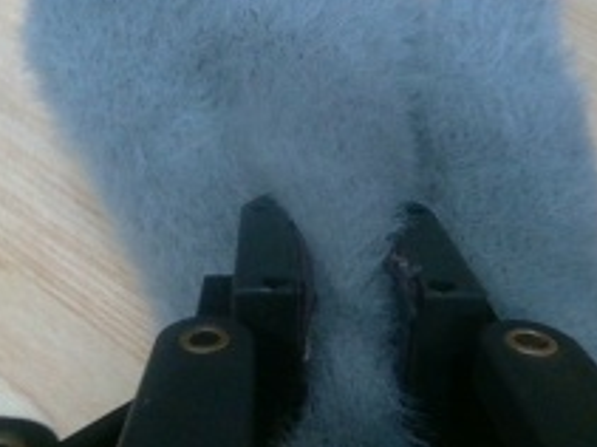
Measured from the camera, the surface at 131,332 sits behind the surface at 485,403 by 4.5 centimeters.
Measured from the camera, the surface at 24,91 sits behind the surface at 216,21 by 2.0 centimeters.
Measured from the camera, the surface at 35,196 sits behind the surface at 256,176 by 2.4 centimeters.
The distance between the lens and the surface at 493,12 is 11.7 centimeters.
The surface at 485,403 and the surface at 131,332 are 6.9 centimeters apart.
